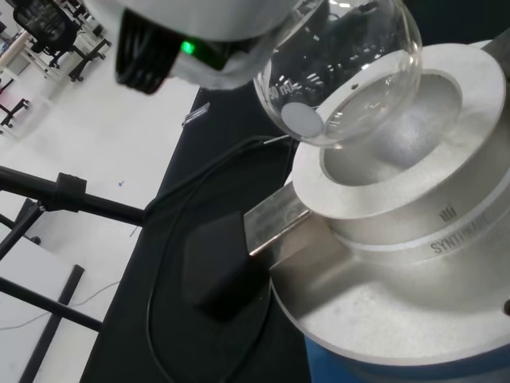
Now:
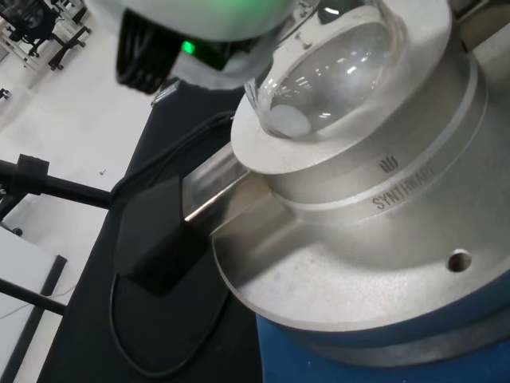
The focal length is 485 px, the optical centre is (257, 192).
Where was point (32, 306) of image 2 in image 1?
[49, 314]
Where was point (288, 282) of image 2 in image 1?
[349, 317]
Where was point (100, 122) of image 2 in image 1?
[118, 134]
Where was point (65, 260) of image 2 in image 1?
[83, 270]
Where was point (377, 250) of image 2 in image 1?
[435, 292]
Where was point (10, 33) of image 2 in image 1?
[32, 44]
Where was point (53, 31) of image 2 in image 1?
[74, 43]
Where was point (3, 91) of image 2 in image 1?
[23, 101]
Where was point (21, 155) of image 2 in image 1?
[60, 174]
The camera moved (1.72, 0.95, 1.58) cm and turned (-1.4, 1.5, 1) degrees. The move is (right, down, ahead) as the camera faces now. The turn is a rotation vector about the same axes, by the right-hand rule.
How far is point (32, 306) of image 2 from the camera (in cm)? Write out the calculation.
Match in image 1: (49, 314)
Lens distortion: small
Without the rotation = (49, 314) rotated by (1.4, -1.5, -1) degrees = (37, 307)
Shift in x = 37 − 32 = 5 px, too small to triangulate
Depth by eye ≈ 204.5 cm
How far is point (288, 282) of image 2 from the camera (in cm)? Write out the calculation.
Match in image 1: (349, 317)
Lens distortion: small
Without the rotation = (349, 317) rotated by (1.4, -1.5, -1) degrees = (337, 302)
Shift in x = 337 − 288 = 49 px
Pixels from centre = 337 − 257 = 80 px
Depth = (focal length × move right − pixels from centre × move ahead) ÷ shift = (485 × 1.72 − 80 × 1.58) ÷ 49 = (834.2 − 126.4) ÷ 49 = 707.8 ÷ 49 = 14.4 cm
